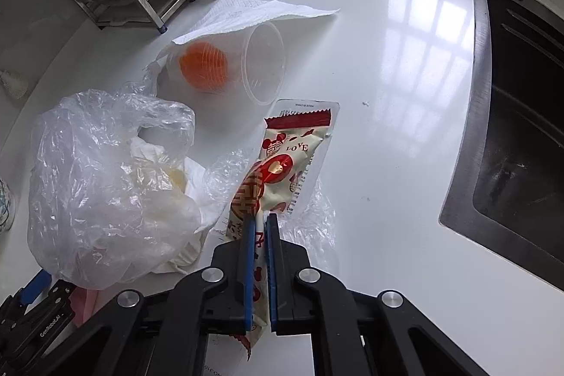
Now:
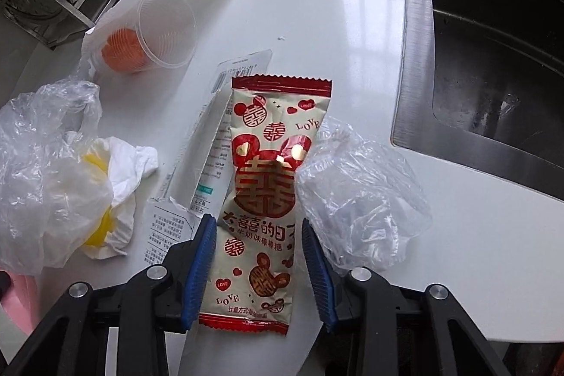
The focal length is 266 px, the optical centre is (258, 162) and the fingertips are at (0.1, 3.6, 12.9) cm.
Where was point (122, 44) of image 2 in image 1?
[210, 63]
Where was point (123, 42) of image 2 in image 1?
[212, 61]
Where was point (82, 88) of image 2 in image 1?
[177, 110]
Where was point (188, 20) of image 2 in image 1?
[277, 55]
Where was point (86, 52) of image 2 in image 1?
[163, 57]
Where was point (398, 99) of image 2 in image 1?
[451, 182]
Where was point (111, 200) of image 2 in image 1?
[195, 229]
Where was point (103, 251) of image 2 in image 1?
[162, 266]
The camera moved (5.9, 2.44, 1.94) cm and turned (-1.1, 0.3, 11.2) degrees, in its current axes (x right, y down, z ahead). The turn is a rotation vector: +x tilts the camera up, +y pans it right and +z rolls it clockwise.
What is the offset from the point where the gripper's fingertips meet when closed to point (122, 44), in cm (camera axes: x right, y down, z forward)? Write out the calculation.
Same point in image 1: (210, 63)
Lens distortion: too large to triangulate
Estimated depth ≈ 19.9 cm
Right of the camera ≈ -12.2 cm
Down from the camera ≈ -10.6 cm
Offset = (right, down, depth) − fingertips = (-12.2, -10.6, 19.9) − (0.1, 3.6, 12.9) = (-12.3, -14.2, 7.0) cm
Between the fingers? no
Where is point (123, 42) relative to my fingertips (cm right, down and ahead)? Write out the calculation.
Same point in image 1: (212, 61)
Lens distortion: too large to triangulate
Estimated depth ≈ 19.8 cm
Right of the camera ≈ -12.0 cm
Down from the camera ≈ -10.8 cm
Offset = (right, down, depth) − fingertips = (-12.0, -10.8, 19.8) − (0.1, 3.6, 12.9) = (-12.1, -14.4, 6.9) cm
Between the fingers? no
